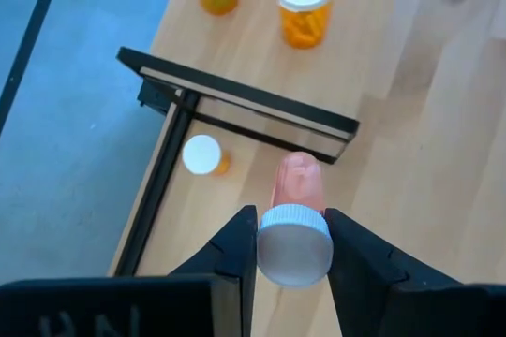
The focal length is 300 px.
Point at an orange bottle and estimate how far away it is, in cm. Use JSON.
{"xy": [295, 247], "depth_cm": 9.1}
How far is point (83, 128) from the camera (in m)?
1.284
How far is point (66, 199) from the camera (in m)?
1.252
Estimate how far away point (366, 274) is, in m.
0.068
